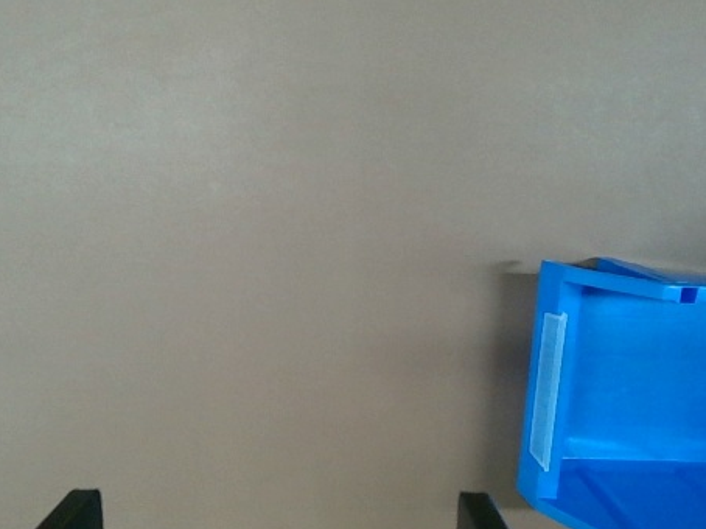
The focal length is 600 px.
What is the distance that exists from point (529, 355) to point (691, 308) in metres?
0.17

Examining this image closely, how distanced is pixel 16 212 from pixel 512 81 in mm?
513

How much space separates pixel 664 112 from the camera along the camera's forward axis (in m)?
0.61

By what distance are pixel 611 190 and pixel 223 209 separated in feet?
1.27

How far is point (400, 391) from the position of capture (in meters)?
0.64

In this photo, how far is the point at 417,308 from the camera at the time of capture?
627 millimetres

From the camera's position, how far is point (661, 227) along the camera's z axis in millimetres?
621

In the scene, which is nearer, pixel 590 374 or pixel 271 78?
pixel 271 78

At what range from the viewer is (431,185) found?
61.0 centimetres

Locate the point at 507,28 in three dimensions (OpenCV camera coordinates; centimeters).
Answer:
(14.5, -22.1, 59.0)

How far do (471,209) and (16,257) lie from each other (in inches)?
18.58

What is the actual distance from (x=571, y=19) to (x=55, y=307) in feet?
1.93

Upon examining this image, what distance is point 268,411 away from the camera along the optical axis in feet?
2.10

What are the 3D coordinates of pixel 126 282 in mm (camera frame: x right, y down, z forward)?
(-236, 19, 616)

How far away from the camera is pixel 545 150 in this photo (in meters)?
0.61

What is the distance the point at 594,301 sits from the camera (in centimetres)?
62.6

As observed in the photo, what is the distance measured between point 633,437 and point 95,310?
0.59m

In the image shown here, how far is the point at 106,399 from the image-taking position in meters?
0.63

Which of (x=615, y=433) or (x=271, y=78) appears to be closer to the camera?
(x=271, y=78)

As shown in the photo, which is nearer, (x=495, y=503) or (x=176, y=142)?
(x=176, y=142)

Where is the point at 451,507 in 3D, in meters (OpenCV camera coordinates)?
(0.110, 0.271, 0.659)
